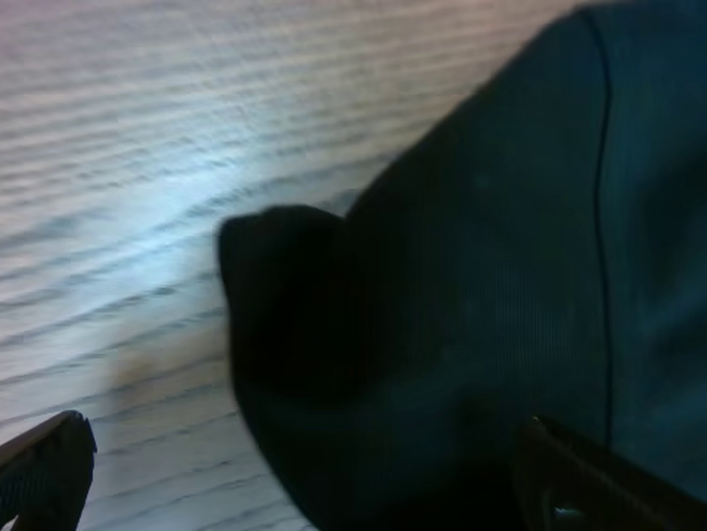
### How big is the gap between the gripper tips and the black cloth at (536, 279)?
8.8 cm.

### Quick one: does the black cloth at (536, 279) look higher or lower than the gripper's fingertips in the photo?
Higher.

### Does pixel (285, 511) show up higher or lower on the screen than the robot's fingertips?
Lower.

